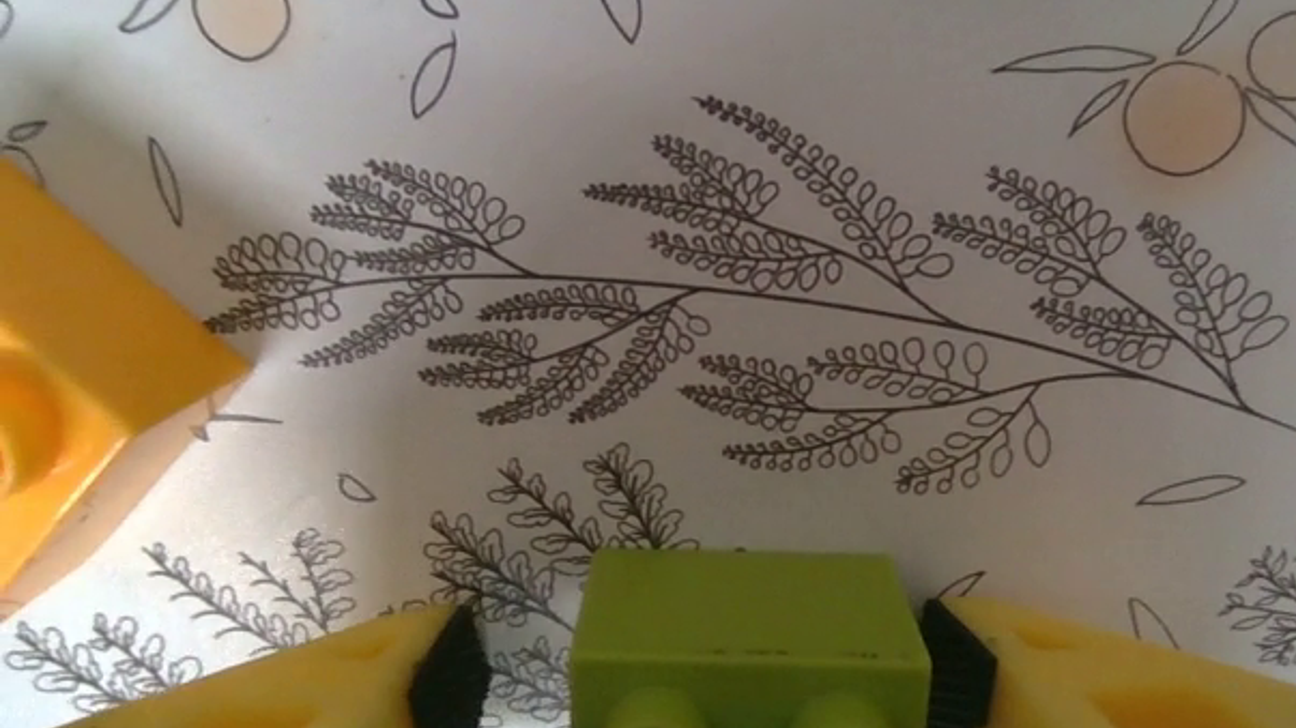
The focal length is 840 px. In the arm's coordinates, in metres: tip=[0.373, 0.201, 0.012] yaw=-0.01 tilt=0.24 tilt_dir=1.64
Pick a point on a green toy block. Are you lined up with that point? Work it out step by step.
Green toy block: at (753, 686)
Going straight down, the gripper lands at: (704, 641)
Offset right in the image ≈ 0.005 m
Offset up in the image ≈ 0.008 m, after correcting for the viewing angle (in raw pixels, the point is below the landing spot)
Image right, in the arm's axes = (cos(yaw), sin(yaw)) = (cos(-0.01), sin(-0.01)) = (1.000, -0.010)
Image up, in the arm's axes = (-sin(yaw), cos(yaw)) = (0.010, 1.000)
Move = offset right * image right + offset up * image up = 0.005 * (1.000, -0.010) + 0.008 * (0.010, 1.000) = (0.005, 0.008) m
Goal = tip + move = (0.373, 0.201) + (0.005, 0.008) = (0.378, 0.209) m
Distance to move = sqrt(0.005^2 + 0.008^2) = 0.009 m
Lined up (within 0.02 m)? 0.009 < 0.02, so yes
